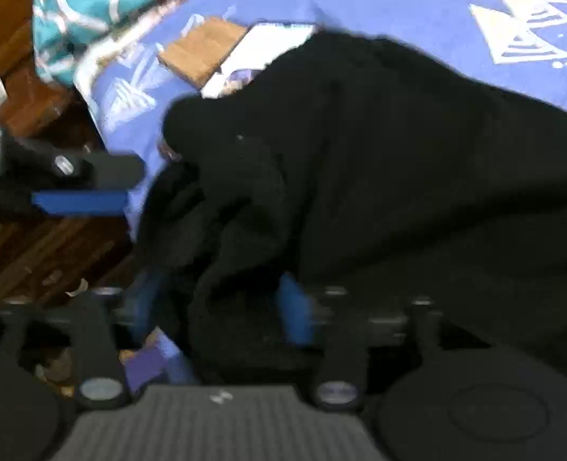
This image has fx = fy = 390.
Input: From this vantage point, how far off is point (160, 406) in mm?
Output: 56 millimeters.
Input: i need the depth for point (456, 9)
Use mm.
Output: 270 millimeters.
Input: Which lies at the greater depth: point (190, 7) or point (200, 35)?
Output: Point (190, 7).
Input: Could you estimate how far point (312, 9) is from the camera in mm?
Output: 331 millimeters.
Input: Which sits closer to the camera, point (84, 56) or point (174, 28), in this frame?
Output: Point (174, 28).
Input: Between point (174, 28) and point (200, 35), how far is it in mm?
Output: 78 millimeters.
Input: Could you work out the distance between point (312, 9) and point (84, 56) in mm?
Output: 364 millimeters.
